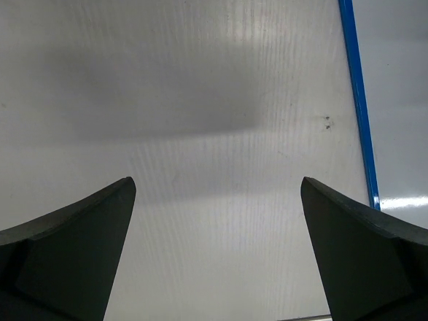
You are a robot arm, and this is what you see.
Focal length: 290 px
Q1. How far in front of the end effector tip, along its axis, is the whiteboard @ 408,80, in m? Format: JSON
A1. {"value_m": 0.067}

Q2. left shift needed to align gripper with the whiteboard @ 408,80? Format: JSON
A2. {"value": false}

